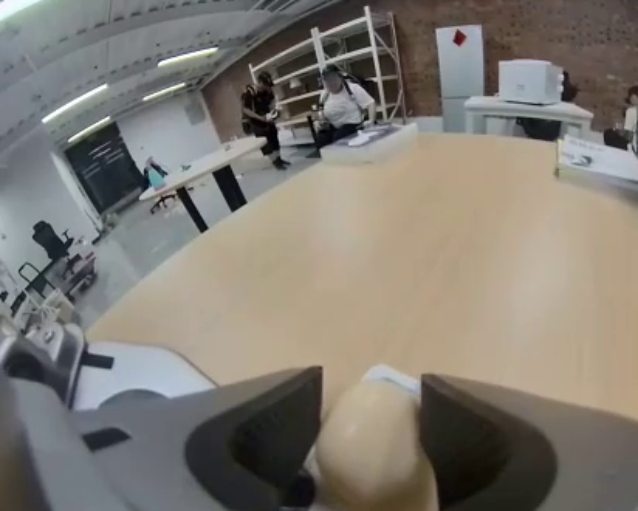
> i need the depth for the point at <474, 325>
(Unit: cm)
around 16.3 centimetres
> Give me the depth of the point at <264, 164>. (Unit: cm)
around 455.0 centimetres
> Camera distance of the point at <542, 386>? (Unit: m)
around 0.104 metres
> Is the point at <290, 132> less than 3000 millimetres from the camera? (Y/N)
N
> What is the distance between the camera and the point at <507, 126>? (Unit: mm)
around 2260 millimetres
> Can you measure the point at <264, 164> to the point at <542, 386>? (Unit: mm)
around 4998 millimetres
